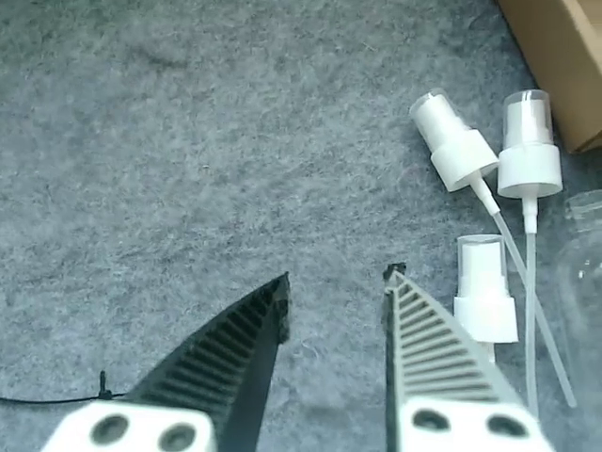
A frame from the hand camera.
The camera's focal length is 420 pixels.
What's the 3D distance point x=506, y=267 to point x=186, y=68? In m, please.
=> 0.181
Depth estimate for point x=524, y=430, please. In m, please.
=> 0.072
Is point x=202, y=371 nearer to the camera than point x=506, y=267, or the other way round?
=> point x=202, y=371
